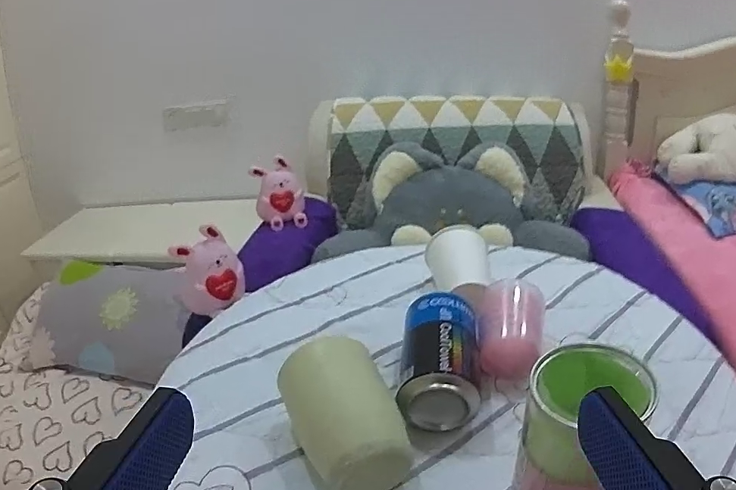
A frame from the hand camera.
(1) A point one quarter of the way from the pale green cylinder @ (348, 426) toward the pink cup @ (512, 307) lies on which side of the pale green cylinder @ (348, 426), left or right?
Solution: Right.
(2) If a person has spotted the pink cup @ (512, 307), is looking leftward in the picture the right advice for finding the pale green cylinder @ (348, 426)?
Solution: Yes.
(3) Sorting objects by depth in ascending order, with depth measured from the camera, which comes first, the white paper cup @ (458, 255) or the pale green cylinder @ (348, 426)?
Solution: The pale green cylinder.
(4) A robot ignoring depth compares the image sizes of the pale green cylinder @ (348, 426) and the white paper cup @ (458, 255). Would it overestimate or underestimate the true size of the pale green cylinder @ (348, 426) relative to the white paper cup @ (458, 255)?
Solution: Overestimate.
